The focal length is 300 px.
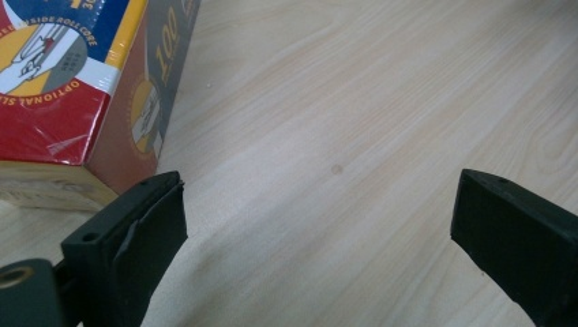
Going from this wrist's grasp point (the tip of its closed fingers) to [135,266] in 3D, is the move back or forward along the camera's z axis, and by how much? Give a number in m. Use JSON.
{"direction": "back", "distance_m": 0.047}

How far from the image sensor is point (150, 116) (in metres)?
0.123

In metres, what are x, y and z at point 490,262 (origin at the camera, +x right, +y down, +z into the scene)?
(0.055, 0.027, 0.079)

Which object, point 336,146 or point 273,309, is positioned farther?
point 336,146

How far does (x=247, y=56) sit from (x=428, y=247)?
0.144 metres

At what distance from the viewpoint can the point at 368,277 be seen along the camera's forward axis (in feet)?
0.426

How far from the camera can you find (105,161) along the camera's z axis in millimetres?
87

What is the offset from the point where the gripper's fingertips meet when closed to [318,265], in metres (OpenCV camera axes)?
(0.003, 0.038, 0.016)

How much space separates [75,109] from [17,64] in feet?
0.084

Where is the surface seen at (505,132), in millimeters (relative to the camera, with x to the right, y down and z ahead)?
(138, -19, 186)

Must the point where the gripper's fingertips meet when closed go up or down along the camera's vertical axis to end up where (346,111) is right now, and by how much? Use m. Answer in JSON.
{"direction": "up", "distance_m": 0.037}

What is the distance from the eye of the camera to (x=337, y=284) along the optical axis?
126mm

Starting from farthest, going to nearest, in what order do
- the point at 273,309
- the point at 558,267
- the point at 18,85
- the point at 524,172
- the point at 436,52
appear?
the point at 436,52, the point at 524,172, the point at 273,309, the point at 18,85, the point at 558,267

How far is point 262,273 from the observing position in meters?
0.123

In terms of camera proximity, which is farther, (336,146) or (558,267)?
(336,146)

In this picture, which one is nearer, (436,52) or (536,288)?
(536,288)

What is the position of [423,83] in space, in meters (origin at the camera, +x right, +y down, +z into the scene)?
(0.089, -0.052, 0.193)

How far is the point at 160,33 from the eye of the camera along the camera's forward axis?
0.408 feet

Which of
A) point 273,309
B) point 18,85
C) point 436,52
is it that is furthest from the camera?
point 436,52

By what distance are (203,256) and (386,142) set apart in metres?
0.112

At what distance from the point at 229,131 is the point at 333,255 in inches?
3.12

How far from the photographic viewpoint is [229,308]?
115 millimetres

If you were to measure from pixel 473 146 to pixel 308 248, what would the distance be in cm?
12.1

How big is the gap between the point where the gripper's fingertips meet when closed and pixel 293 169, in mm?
37

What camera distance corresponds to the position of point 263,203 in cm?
13.7

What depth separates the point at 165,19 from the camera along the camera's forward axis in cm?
13.0
